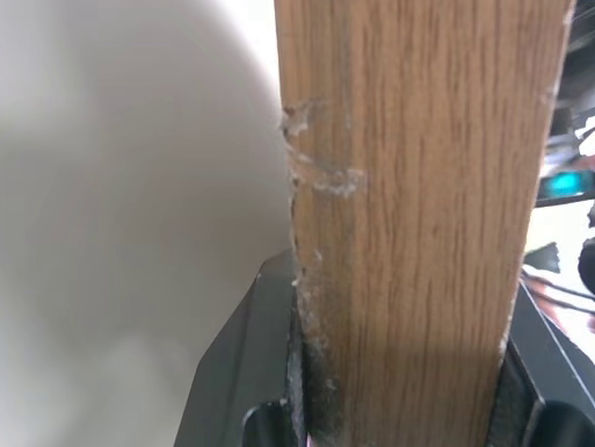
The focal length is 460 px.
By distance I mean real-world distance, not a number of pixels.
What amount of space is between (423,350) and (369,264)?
0.015 m

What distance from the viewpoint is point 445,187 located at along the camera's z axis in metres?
0.054

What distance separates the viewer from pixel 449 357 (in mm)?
60

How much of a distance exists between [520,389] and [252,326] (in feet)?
0.120

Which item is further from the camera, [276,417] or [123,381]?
[123,381]

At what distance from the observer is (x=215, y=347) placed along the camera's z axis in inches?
2.49

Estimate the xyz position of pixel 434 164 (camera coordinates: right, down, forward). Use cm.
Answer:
(1.6, -0.7, 5.3)

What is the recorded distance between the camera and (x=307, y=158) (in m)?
0.055

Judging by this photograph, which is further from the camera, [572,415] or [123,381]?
[123,381]

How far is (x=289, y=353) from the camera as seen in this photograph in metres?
0.061

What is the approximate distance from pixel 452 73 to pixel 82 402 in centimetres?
8.4

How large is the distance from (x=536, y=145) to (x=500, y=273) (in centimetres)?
1.6

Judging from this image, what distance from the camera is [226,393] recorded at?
58mm

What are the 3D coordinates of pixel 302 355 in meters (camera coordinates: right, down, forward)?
(0.001, 0.019, 0.065)

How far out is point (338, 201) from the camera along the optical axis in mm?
55

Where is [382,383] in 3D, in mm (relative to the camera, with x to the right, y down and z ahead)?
(12, 23, 63)

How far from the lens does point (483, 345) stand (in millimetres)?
59

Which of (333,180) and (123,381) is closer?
(333,180)

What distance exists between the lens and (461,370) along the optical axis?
0.061 m
